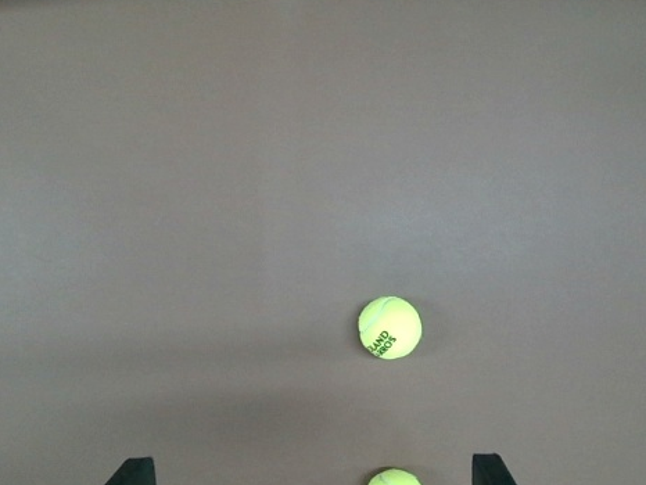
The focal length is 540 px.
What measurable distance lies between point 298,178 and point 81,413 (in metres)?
0.37

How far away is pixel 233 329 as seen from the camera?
0.62 m

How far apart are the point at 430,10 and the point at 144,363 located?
0.52 meters

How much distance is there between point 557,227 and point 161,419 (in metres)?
0.51

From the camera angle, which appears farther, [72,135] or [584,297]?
[72,135]

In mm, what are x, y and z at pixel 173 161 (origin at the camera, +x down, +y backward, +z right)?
(-93, -631, -171)

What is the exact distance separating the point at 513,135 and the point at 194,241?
385 millimetres

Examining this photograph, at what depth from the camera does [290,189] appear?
0.62 m

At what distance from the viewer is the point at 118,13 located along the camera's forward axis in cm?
64.5

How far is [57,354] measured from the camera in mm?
627

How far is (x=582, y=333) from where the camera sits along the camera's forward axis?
1.943 feet

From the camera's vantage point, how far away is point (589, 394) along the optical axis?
588 mm

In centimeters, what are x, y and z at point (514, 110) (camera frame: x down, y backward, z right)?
(-15.1, -61.1, 22.0)

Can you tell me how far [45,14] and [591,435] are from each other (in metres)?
0.80

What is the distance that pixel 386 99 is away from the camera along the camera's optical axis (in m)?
0.62

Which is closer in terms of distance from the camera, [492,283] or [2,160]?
[492,283]

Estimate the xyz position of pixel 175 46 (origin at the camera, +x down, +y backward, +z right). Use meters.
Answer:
(-0.226, -0.639, -0.170)

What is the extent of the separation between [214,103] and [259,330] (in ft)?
0.88

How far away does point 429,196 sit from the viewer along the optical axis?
2.006ft

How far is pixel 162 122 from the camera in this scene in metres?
0.63
